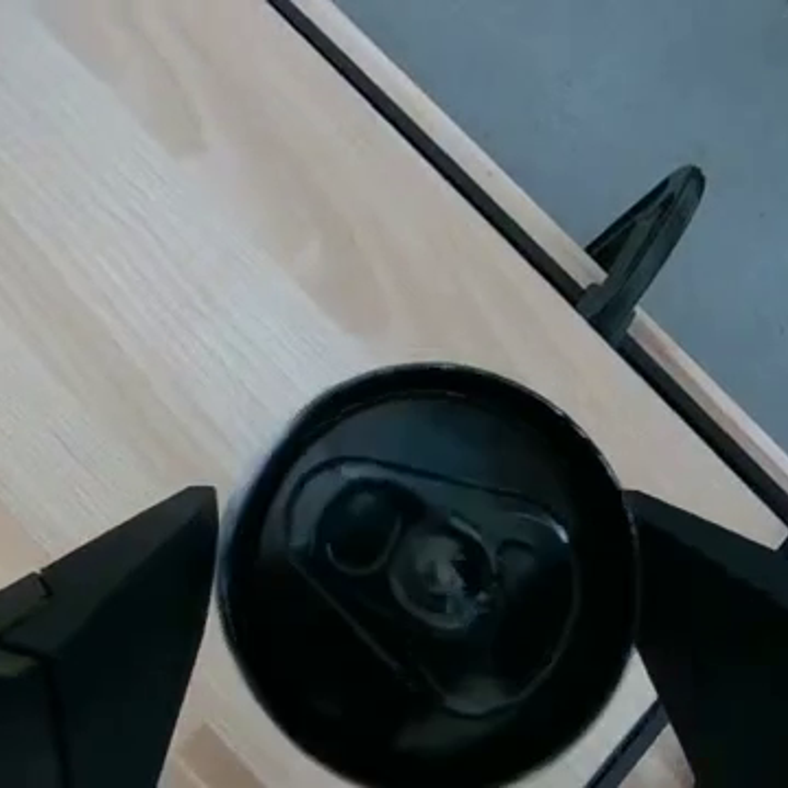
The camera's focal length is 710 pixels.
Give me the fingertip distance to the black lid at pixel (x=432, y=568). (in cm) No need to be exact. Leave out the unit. 2
